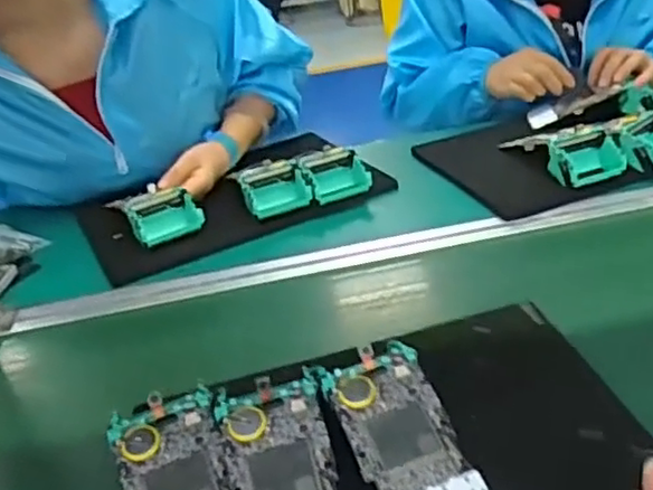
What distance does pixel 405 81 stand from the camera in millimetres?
1202

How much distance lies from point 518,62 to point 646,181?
0.990 feet

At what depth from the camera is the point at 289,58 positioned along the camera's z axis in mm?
1023

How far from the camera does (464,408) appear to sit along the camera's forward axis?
51.4 cm

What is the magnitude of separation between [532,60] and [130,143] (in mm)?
549

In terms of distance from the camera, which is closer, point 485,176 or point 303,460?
point 303,460

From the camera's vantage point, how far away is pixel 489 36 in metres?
1.092

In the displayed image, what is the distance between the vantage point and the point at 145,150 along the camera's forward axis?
37.12 inches

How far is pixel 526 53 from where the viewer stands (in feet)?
3.294

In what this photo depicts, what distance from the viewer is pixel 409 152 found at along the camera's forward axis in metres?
0.976

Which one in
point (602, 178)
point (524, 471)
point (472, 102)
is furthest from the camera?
point (472, 102)

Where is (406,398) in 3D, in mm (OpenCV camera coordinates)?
(55, 105, 497)

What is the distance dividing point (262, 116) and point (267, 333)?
0.311 m

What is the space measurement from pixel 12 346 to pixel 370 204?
1.351 ft

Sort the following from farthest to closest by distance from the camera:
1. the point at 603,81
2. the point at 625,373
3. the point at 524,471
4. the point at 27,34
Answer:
1. the point at 603,81
2. the point at 27,34
3. the point at 625,373
4. the point at 524,471

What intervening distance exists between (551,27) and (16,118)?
75.7cm

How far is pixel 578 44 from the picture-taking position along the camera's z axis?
3.654 ft

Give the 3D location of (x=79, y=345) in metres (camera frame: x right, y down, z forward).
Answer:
(-0.258, 0.105, 0.790)

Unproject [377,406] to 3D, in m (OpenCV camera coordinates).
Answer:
(0.034, 0.109, 0.493)

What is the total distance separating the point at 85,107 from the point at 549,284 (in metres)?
0.625

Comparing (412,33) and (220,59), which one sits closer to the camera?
(220,59)

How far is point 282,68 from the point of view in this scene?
1.015m

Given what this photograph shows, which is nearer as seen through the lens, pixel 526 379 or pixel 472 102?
pixel 526 379
